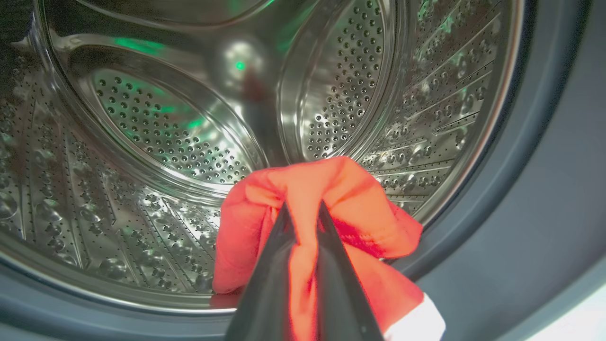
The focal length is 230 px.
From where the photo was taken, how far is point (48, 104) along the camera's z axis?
0.301 metres

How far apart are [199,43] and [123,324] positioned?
33.2 centimetres

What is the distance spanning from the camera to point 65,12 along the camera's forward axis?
0.841 ft

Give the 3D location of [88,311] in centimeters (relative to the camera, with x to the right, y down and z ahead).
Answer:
(-17.6, 10.4, 17.9)

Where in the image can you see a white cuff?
(416, 324)

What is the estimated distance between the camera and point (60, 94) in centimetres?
30.3

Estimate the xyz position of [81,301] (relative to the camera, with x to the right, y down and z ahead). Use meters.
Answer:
(-0.182, 0.097, 0.179)

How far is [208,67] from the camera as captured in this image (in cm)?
32.5

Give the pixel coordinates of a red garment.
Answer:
(350,208)

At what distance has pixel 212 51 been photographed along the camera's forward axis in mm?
316

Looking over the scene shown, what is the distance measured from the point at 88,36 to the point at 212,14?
0.532 feet

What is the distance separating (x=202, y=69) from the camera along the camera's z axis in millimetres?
326

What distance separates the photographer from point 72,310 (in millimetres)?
174

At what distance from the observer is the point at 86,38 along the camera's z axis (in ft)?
0.909
